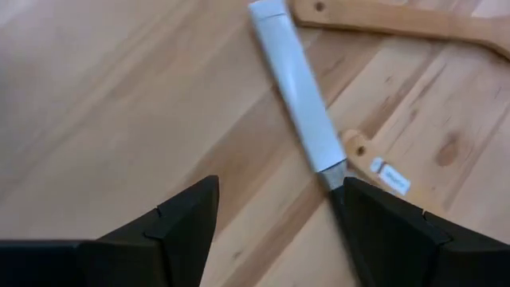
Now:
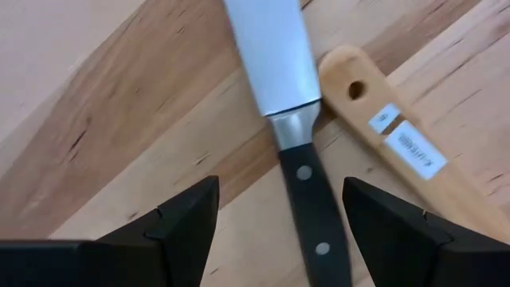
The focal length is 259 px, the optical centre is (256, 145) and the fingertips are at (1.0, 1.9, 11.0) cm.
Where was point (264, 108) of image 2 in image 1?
[318, 167]
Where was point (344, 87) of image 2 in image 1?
[354, 150]
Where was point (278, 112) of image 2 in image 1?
[326, 168]
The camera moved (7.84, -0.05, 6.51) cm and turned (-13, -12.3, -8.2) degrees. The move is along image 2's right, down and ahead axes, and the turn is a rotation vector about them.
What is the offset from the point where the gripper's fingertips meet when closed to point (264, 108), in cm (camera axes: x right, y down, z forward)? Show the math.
In image 1: (318, 167)
Lens distortion: small
With the camera's turn undone = (318, 167) rotated by (13, 12.3, 8.2) degrees = (381, 121)
Shift in x = 381 - 264 = 117 px
Pixels from centre = 381 - 256 = 125 px
Depth = (focal length · move right - pixels from centre · move ahead) / shift = (259 · 7.84 - 125 · 6.51) / 117 = (2030.56 - 813.75) / 117 = 1216.81 / 117 = 10.4 cm
Right of the camera = (x - centre x) · depth / focal length = (264 - 256) · 10.4 / 259 = 0.3 cm
Down from the camera = (y - centre y) · depth / focal length = (108 - 145) · 10.4 / 259 = -1.5 cm
From the fingertips = (right, down, depth) - fingertips = (0.3, -1.5, 10.4) - (1.0, 1.9, 11.0) = (-0.7, -3.4, -0.6) cm
Between the fingers? no
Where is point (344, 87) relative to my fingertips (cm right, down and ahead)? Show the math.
In image 1: (354, 150)
Lens distortion: small
With the camera's turn undone = (354, 150) rotated by (13, 12.3, 8.2) degrees = (429, 108)
Shift in x = 429 - 344 = 85 px
Pixels from centre = 429 - 256 = 173 px
Depth = (focal length · move right - pixels from centre · move ahead) / shift = (259 · 7.84 - 173 · 6.51) / 85 = (2030.56 - 1126.23) / 85 = 904.33 / 85 = 10.6 cm
Right of the camera = (x - centre x) · depth / focal length = (344 - 256) · 10.6 / 259 = 3.6 cm
Down from the camera = (y - centre y) · depth / focal length = (87 - 145) · 10.6 / 259 = -2.4 cm
From the fingertips = (right, down, depth) - fingertips = (3.6, -2.4, 10.6) - (1.0, 1.9, 11.0) = (2.6, -4.3, -0.4) cm
Between the fingers? no
